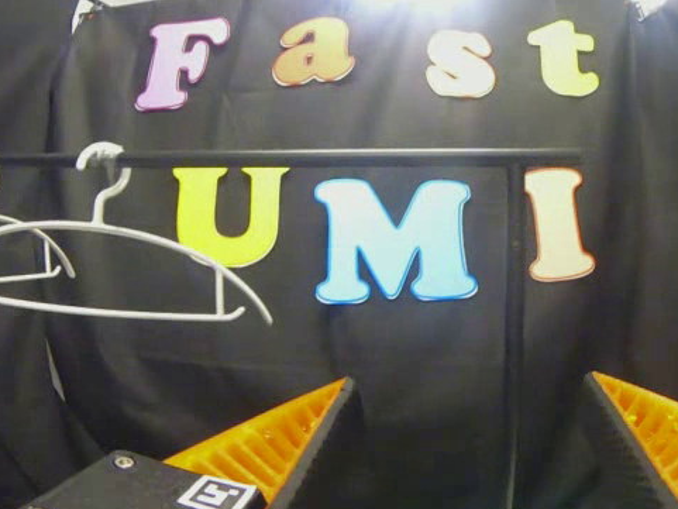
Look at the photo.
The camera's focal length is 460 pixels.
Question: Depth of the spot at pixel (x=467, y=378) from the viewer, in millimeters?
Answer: about 928 mm

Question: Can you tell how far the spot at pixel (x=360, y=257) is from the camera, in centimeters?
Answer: about 100 cm

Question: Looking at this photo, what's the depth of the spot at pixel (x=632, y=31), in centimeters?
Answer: about 95 cm

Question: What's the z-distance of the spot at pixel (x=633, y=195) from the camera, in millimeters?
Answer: about 913 mm

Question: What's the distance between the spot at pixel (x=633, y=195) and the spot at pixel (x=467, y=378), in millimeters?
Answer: about 641 mm

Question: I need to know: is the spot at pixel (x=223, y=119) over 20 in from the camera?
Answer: yes

